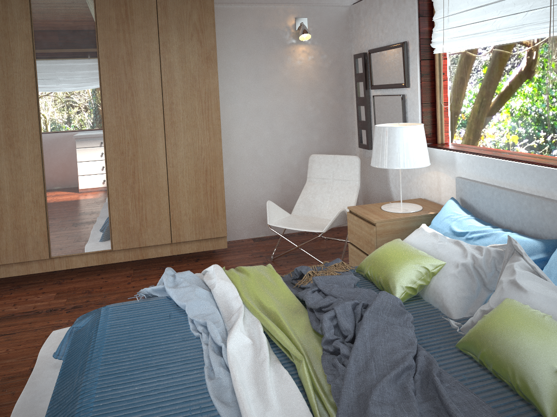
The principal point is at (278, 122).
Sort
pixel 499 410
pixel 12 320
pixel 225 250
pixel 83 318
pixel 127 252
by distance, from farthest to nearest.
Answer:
pixel 225 250, pixel 127 252, pixel 12 320, pixel 83 318, pixel 499 410

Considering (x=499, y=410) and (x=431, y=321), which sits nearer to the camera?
(x=499, y=410)

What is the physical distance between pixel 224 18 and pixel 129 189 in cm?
176

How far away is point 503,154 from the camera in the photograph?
290 centimetres

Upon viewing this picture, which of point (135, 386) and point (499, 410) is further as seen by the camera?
point (135, 386)

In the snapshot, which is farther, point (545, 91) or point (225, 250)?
point (225, 250)

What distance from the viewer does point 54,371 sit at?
7.84ft

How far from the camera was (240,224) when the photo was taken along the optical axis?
14.7 ft

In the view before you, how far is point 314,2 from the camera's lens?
4.57 m

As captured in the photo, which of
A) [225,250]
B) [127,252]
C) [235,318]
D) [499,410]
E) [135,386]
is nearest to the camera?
[499,410]

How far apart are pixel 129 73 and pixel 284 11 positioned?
5.37 feet

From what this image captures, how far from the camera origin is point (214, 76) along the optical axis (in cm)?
375

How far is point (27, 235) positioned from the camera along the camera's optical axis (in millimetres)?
3445

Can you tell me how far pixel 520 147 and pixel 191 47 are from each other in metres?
2.41

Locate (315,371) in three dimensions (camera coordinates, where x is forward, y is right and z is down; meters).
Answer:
(1.69, 0.13, 0.89)

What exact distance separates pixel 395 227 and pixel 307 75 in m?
1.95

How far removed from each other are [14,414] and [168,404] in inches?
36.6

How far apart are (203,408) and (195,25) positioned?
8.98 feet

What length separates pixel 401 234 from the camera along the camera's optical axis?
3.09 m

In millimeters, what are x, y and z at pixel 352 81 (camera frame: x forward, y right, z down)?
(4714, 737, -412)

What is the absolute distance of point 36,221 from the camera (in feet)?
11.3

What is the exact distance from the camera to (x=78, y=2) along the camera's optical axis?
3480mm

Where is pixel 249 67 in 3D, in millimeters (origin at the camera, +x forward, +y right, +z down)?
(4431, -267, -514)
